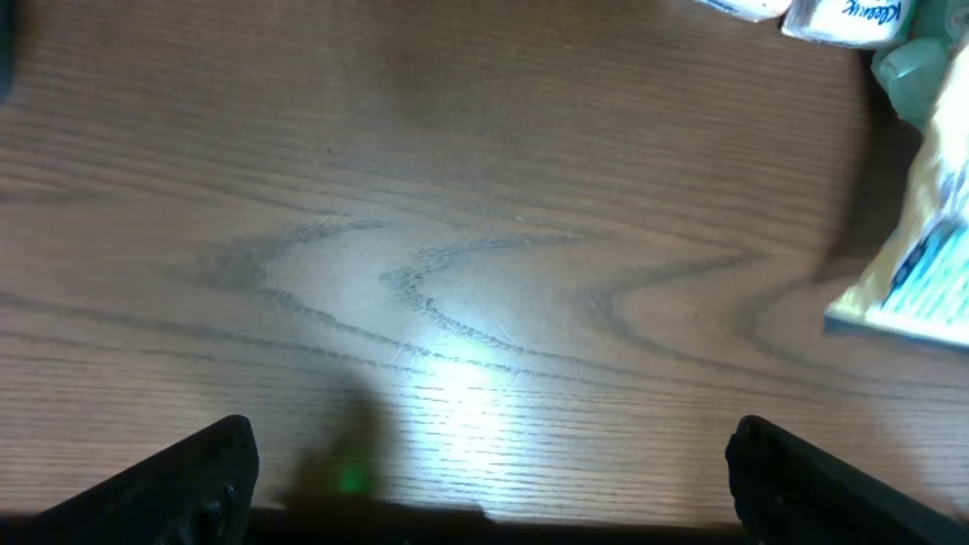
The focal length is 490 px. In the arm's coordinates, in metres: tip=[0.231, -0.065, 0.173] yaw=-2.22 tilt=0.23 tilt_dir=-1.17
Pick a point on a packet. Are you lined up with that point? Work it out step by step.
Packet: pixel (853, 23)
Going straight down, the gripper lands at: (447, 252)
Error right in the image: about 0.196 m
Error up in the image: about 0.116 m
Image right, in the arm's axes = (cos(yaw), sin(yaw)) = (cos(-2.22), sin(-2.22)) = (-0.605, -0.797)
Image up, in the arm's axes = (-sin(yaw), cos(yaw)) = (0.797, -0.605)
Move = error right * image right + error up * image up = 0.196 * (-0.605, -0.797) + 0.116 * (0.797, -0.605) = (-0.026, -0.226) m
Target = tip + move = (0.231, -0.065) + (-0.026, -0.226) = (0.205, -0.291) m
Length of the move = sqrt((-0.026)^2 + (-0.226)^2) = 0.227 m
Lined up (within 0.02 m)? 0.227 >= 0.02, so no
